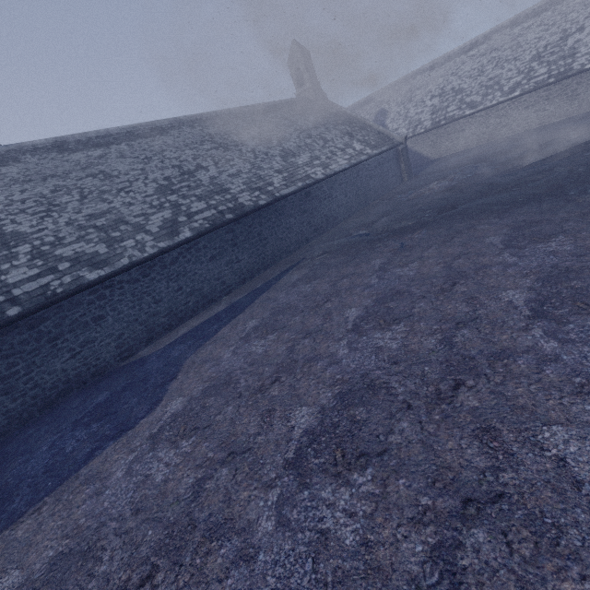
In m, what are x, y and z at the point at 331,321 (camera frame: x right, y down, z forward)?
(0.93, 0.67, 7.52)

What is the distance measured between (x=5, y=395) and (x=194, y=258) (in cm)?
699

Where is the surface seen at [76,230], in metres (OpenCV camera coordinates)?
(-7.95, -2.37, 10.76)

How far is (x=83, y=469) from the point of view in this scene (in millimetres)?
5777

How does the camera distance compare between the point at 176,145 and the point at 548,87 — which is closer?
the point at 176,145

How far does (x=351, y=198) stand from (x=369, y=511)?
1840cm

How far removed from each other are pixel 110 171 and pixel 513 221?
52.9 ft

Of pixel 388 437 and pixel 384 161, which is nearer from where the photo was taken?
pixel 388 437

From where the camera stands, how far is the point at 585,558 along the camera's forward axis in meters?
2.41

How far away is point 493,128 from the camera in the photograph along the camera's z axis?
86.2 ft

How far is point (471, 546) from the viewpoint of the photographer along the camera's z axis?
272cm

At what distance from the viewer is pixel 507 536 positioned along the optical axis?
269 cm

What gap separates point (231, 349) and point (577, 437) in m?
6.86

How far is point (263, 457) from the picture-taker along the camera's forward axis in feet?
14.7

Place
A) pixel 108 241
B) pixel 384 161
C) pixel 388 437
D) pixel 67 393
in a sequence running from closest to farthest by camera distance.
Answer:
pixel 388 437, pixel 67 393, pixel 108 241, pixel 384 161

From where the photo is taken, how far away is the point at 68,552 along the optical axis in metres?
4.22

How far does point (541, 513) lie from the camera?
9.02 feet

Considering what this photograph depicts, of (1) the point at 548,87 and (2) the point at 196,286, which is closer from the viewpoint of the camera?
(2) the point at 196,286

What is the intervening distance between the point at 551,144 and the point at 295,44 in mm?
20113

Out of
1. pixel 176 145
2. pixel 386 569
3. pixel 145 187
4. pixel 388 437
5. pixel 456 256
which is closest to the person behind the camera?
pixel 386 569

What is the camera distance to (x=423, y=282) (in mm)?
7582

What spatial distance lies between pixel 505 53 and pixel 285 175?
26.3m

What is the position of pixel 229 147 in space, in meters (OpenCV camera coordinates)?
(-3.79, -8.52, 16.98)
